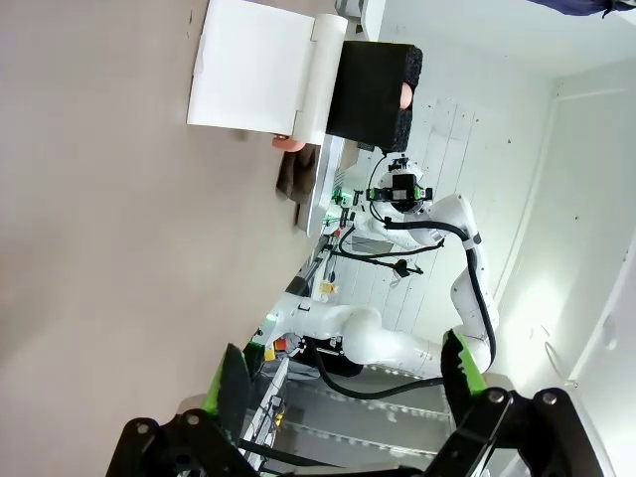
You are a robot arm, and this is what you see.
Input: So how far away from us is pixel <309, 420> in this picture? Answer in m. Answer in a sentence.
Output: I'd estimate 3.9 m.
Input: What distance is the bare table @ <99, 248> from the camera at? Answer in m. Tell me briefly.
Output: 0.2 m.
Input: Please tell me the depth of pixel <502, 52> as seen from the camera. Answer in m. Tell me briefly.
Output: 3.4 m from the camera.
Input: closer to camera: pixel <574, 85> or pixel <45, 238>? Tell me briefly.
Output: Going with pixel <45, 238>.
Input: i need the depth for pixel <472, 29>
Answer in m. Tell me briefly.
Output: Roughly 3.2 m from the viewpoint.
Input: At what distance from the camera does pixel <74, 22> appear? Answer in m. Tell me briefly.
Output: Roughly 0.1 m.
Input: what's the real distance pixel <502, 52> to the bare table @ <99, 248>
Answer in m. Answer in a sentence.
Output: That's roughly 4.7 m.
